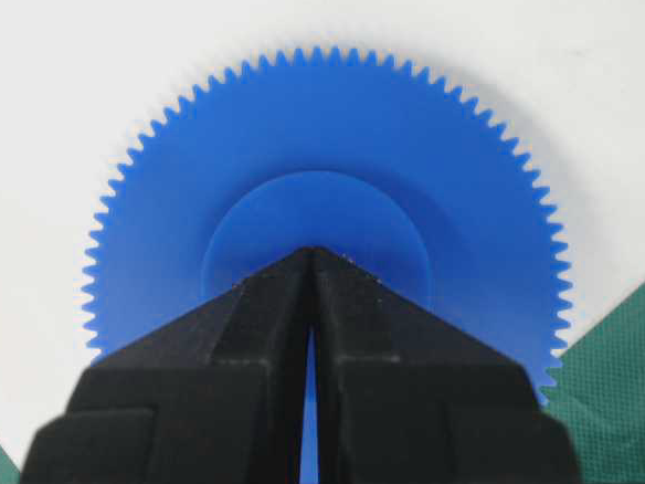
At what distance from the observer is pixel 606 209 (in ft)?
0.59

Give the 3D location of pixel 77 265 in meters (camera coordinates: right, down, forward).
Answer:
(-0.068, 0.007, 0.200)

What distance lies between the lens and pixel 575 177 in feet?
0.59

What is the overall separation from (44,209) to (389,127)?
0.10 meters

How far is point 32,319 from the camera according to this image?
0.662 feet

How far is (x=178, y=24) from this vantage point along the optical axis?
0.657 ft

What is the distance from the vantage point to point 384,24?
190mm

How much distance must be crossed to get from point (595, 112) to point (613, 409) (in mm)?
76

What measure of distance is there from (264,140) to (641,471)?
0.13m

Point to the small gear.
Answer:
(326, 227)

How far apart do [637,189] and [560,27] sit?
0.05 metres

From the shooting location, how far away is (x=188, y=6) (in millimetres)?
200

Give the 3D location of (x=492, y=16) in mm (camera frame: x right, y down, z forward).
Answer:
(44, -58, 186)

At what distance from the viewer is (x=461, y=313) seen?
171 millimetres

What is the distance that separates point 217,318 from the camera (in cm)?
10.5
